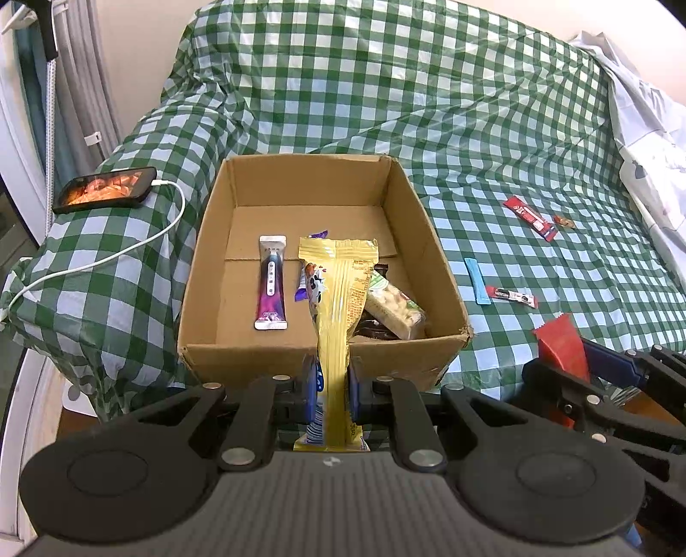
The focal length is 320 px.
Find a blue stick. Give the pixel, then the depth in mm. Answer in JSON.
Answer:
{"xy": [477, 280], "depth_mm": 481}

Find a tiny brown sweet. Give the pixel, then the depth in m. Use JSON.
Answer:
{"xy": [563, 220], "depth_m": 0.599}

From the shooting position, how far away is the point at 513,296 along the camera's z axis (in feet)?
1.51

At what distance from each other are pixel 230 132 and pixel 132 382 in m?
0.54

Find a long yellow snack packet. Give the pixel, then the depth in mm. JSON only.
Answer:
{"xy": [336, 308], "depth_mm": 139}

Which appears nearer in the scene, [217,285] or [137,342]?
[137,342]

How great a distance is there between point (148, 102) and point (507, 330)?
1126mm

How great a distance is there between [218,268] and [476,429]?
0.39 m

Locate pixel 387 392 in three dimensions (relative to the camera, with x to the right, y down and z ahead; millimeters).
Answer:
(17, 34, 98)

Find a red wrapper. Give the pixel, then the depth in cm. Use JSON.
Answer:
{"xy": [530, 217], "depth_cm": 59.8}

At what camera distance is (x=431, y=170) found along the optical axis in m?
0.66

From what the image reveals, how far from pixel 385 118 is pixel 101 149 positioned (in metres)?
0.74

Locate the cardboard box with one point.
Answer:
(296, 363)

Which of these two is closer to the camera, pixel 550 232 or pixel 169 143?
pixel 169 143

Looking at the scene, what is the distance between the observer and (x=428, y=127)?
25.40 inches

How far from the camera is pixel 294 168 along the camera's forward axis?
0.48 metres

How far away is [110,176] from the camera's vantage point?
0.34m

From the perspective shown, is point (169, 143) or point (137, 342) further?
point (169, 143)

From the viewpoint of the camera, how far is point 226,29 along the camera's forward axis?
0.51m

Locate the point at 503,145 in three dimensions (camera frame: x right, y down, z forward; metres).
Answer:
(0.432, -0.356, 0.671)

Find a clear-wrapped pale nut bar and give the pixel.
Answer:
(392, 308)

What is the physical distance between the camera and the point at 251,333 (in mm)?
373

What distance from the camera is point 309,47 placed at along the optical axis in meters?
0.57
